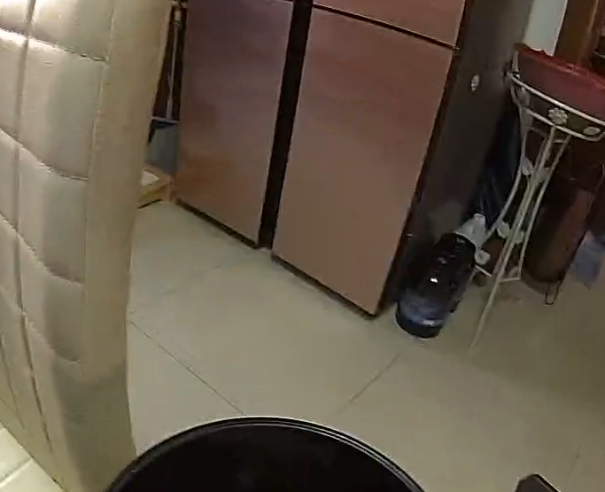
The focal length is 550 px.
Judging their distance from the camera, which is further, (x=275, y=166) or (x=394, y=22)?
(x=275, y=166)

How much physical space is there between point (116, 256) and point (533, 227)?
5.945ft

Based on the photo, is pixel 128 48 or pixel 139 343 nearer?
pixel 128 48

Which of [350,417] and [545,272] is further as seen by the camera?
[545,272]

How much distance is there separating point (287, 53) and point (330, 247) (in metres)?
0.55

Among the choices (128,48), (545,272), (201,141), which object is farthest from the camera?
(545,272)

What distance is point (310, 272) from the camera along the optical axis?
163.7 centimetres

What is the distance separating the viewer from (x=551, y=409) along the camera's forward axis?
1427 millimetres

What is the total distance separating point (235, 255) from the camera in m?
1.71

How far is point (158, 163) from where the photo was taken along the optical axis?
194.3 centimetres

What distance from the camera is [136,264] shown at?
1.57m

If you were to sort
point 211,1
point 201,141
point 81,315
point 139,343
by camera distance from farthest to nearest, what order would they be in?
point 201,141, point 211,1, point 139,343, point 81,315

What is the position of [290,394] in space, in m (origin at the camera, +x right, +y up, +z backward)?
(-0.024, -0.353, -1.267)

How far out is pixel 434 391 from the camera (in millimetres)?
1386

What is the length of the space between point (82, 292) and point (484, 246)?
1.65 metres

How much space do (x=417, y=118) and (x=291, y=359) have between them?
677 millimetres

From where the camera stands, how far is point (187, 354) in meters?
1.31

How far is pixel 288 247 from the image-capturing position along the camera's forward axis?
5.437 ft

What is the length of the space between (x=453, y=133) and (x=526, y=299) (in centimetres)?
83.1

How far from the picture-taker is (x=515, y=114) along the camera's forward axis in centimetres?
166.6

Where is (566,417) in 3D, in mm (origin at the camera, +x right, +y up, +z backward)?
(795, -448, -1411)

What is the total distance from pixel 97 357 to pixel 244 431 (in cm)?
10.7

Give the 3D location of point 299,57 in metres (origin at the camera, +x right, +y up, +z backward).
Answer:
(0.010, 0.501, -1.388)
